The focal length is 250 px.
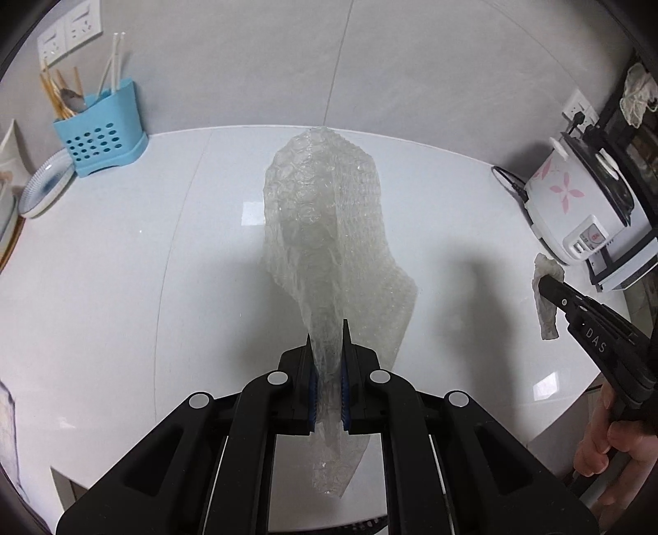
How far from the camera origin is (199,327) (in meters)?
0.21

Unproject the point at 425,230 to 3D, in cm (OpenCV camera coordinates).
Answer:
(13.4, -5.4, 32.1)

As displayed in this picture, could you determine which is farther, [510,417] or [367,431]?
[510,417]

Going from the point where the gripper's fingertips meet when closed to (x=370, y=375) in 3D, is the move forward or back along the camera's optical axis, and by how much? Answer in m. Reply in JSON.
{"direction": "back", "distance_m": 0.053}

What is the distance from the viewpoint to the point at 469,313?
0.897 ft

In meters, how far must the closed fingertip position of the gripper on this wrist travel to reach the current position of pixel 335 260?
0.04

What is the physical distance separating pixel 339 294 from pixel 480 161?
0.56 metres

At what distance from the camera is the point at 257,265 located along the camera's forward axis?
25.4 cm

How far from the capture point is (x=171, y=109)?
299mm

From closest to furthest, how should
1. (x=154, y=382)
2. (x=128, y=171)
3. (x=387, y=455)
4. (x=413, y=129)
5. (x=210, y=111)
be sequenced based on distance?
(x=387, y=455)
(x=154, y=382)
(x=128, y=171)
(x=210, y=111)
(x=413, y=129)

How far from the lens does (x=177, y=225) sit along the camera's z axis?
0.850 feet

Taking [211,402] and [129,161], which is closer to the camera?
[211,402]

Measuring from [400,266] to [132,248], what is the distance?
0.32 m

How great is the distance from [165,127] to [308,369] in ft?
1.54

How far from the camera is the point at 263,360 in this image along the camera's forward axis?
8.34 inches

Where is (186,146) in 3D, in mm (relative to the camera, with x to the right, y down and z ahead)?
(-226, -200, 326)

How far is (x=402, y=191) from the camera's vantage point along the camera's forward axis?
0.35 m

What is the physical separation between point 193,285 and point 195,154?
0.22 meters

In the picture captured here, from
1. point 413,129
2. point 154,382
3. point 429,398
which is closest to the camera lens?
point 429,398

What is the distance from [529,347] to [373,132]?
0.44m

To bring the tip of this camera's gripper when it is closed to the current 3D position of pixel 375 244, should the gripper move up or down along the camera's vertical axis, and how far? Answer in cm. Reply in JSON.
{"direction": "up", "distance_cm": 6.4}

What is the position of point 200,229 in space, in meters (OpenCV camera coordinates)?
(-0.144, -0.047, 0.262)

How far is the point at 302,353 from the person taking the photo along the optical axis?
0.310 ft

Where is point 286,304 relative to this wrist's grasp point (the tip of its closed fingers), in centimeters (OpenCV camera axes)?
(-3.9, -0.2, 11.0)

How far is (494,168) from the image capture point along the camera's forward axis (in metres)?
0.45

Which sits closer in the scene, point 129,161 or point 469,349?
point 469,349

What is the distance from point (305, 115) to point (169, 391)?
1.413 feet
